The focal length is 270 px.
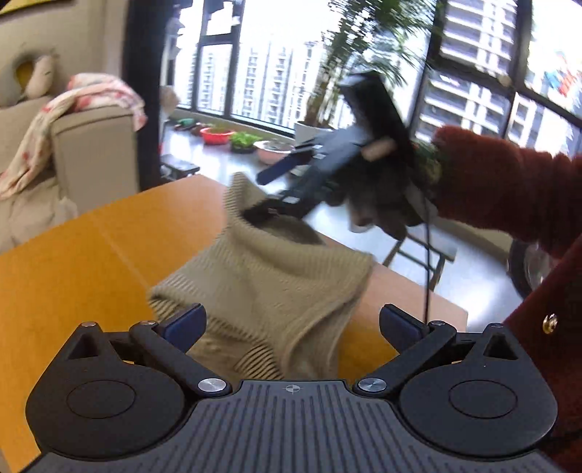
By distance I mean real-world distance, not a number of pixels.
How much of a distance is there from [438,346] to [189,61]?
3.737 meters

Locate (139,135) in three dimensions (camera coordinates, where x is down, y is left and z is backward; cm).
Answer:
(-50.6, 72.2, -108.4)

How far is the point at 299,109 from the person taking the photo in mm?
2294

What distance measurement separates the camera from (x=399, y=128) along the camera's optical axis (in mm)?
215

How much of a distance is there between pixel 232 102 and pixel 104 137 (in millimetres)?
2437

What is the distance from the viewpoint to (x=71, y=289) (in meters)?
0.245

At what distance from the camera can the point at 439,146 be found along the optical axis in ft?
0.821

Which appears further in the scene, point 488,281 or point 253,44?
point 253,44

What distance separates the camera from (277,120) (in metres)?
2.468

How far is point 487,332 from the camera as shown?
7.5 centimetres

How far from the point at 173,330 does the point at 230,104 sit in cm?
303.6

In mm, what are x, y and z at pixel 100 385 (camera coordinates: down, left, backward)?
(38, 49, -50)

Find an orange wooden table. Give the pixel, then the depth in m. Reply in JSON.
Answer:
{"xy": [72, 269], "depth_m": 0.270}

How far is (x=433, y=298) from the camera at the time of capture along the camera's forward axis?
13.40 inches

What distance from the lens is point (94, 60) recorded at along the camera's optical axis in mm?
680

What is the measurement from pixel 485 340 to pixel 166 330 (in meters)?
0.116

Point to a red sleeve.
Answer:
(509, 189)

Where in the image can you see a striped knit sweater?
[269,287]

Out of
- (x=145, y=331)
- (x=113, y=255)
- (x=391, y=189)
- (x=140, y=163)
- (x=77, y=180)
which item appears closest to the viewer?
(x=145, y=331)

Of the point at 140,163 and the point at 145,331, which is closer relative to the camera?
the point at 145,331
